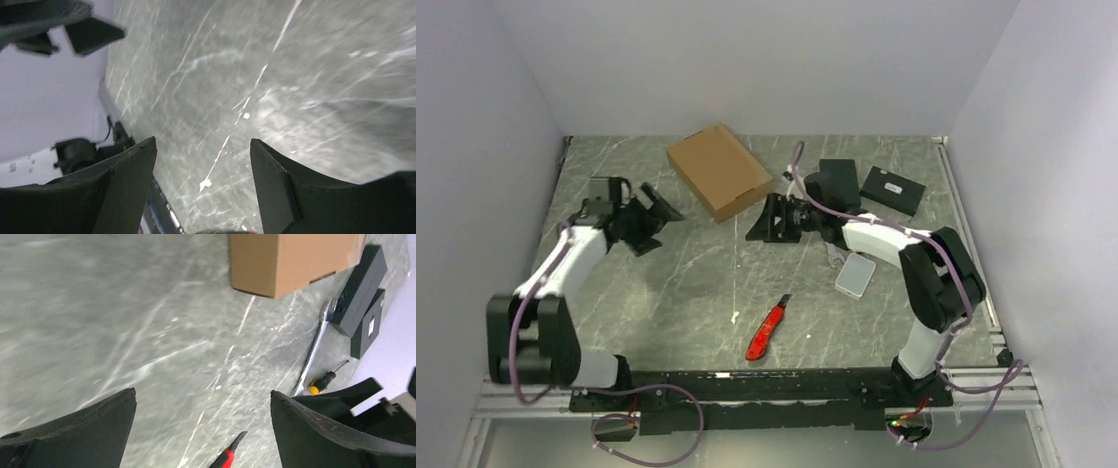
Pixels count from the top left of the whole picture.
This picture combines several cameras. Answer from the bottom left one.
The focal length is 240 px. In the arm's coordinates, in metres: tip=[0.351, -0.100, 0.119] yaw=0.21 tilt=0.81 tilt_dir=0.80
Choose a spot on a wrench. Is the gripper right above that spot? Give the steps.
Wrench: pixel (314, 351)
Spot straight below the gripper: (129, 344)
Error right in the image ≈ 0.363 m
Error up in the image ≈ -0.102 m
Image right, in the arm's axes = (cos(yaw), sin(yaw)) = (cos(0.21), sin(0.21)) = (0.978, 0.208)
Image up, in the arm's axes = (-sin(yaw), cos(yaw)) = (-0.208, 0.978)
Move = error right * image right + error up * image up = 0.363 * (0.978, 0.208) + (-0.102) * (-0.208, 0.978) = (0.376, -0.024) m
New position = tip + move = (0.351, -0.100) + (0.376, -0.024) = (0.727, -0.124) m
Distance to move = sqrt(0.376^2 + (-0.024)^2) = 0.377 m
Lined up (within 0.02 m)? 0.377 >= 0.02, so no
